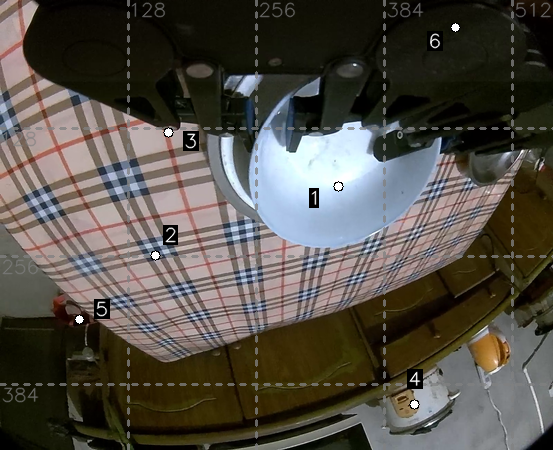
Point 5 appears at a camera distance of 732 millimetres.
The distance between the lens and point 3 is 185 millimetres.
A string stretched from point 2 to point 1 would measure 219 millimetres.
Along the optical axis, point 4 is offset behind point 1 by 386 millimetres.
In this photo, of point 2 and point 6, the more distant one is point 2.
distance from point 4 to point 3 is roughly 985 millimetres
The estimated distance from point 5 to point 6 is 1171 millimetres.
